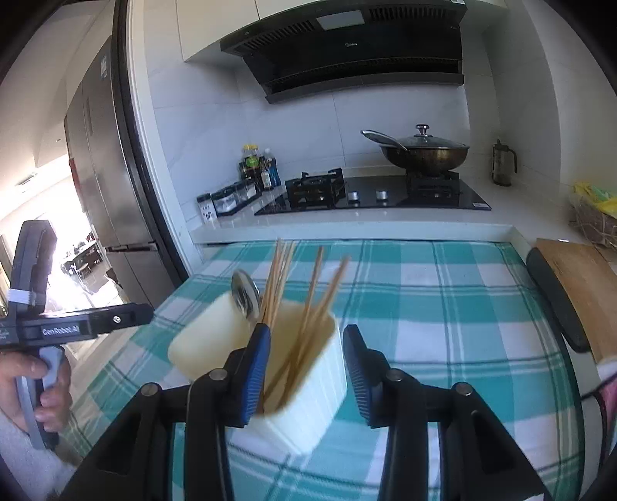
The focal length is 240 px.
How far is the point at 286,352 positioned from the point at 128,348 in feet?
1.39

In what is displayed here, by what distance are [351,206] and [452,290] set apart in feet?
1.26

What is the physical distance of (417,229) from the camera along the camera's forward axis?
20.65 inches

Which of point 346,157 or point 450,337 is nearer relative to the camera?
point 450,337

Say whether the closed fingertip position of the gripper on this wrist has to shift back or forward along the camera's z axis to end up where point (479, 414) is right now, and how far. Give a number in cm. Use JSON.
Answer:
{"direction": "back", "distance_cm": 7.6}

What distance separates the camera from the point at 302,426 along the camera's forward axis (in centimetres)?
17.7

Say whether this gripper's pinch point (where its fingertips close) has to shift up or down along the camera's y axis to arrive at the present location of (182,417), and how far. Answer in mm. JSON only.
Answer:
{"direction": "down", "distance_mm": 20}

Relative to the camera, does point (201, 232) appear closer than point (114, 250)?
Yes

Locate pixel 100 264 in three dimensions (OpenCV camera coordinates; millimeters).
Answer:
(-4618, -37, 3899)

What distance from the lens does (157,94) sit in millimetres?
556

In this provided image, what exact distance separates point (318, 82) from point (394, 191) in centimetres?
58.3

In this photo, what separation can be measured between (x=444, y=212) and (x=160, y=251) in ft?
3.31

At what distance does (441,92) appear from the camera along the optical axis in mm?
686

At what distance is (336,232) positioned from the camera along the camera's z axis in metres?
0.61

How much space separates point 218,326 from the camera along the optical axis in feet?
0.89

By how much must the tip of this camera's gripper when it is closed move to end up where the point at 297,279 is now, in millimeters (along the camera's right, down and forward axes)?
(-17, -8, 385)

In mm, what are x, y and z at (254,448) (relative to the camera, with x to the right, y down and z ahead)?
(-60, 218, 218)

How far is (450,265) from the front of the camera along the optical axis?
43.5 cm

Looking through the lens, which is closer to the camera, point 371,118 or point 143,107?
point 143,107

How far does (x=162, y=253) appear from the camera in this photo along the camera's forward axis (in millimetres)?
838

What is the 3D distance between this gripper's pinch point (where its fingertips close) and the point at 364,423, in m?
0.19

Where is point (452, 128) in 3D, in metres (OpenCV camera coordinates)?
(0.650, -0.605, 0.759)

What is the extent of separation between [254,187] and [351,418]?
98.8 cm

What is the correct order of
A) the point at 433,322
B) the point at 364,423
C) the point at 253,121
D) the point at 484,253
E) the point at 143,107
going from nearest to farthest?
the point at 364,423 → the point at 433,322 → the point at 484,253 → the point at 143,107 → the point at 253,121

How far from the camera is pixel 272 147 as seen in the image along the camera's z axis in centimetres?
110.8

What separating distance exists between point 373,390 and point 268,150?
1.21m

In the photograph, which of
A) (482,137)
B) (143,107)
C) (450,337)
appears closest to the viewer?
(450,337)
